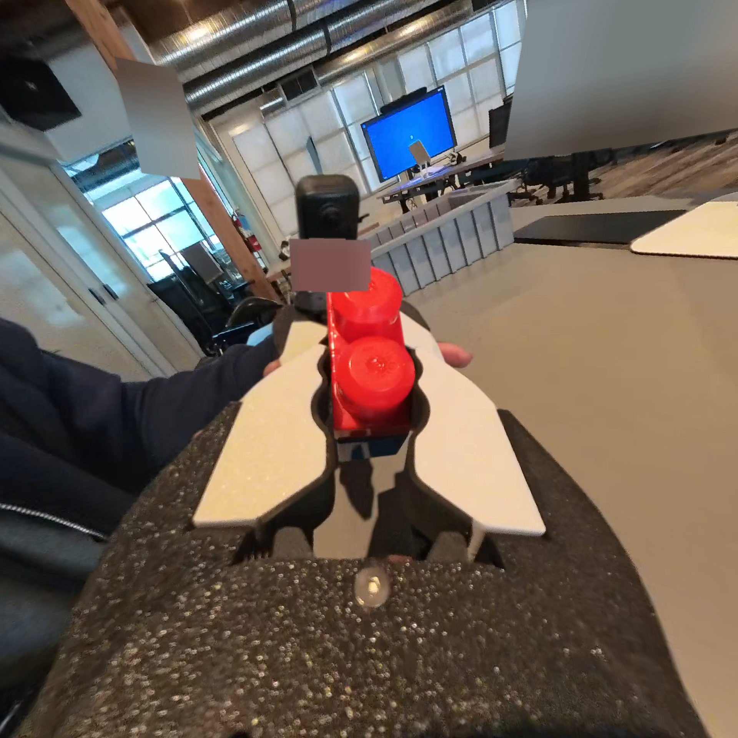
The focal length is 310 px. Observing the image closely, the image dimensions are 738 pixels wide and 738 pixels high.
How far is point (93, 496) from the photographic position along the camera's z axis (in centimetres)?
27.8

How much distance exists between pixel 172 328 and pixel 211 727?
445.7 cm

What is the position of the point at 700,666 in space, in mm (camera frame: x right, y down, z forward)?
(122, 110, 114)

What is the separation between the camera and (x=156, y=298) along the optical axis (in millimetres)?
3801

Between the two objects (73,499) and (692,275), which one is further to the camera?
(692,275)

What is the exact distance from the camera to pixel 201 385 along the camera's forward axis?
0.357m

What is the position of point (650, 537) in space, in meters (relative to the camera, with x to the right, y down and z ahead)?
(0.136, 0.082, 0.150)

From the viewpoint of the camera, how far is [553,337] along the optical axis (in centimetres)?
30.5

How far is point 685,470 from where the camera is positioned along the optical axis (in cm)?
16.7

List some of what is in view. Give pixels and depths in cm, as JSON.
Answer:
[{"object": "blue block", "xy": [375, 447], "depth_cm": 12.9}, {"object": "grey ribbed bin", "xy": [439, 239], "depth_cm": 54.2}, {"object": "dark mat", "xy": [591, 231], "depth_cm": 46.8}, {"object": "red two-stud block", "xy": [371, 379], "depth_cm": 9.9}]

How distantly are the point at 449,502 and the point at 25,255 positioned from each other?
3545 millimetres

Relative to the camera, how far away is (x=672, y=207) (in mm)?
425

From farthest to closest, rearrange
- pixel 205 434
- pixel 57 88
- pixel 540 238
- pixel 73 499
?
pixel 57 88 → pixel 540 238 → pixel 73 499 → pixel 205 434

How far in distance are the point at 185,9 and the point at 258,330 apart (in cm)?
521.9

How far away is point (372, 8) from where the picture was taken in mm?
3971

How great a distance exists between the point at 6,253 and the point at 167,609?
3.407m

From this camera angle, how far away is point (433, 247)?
1.790ft

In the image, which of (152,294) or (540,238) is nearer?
(540,238)
